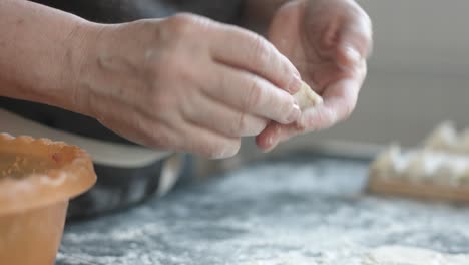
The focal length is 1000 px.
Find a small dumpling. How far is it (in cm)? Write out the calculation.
Pixel: (307, 97)
Endpoints: (297, 92), (319, 104)
Size in the image = √((319 − 297)² + (104 − 92)²) = 25 px
Actual size ≈ 1.8 cm
Distance = focal length × actual size / size in the image = 1000 × 1.8 / 25 = 72.0 cm
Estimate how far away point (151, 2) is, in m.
0.857
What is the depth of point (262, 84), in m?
0.624
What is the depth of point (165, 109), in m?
0.611
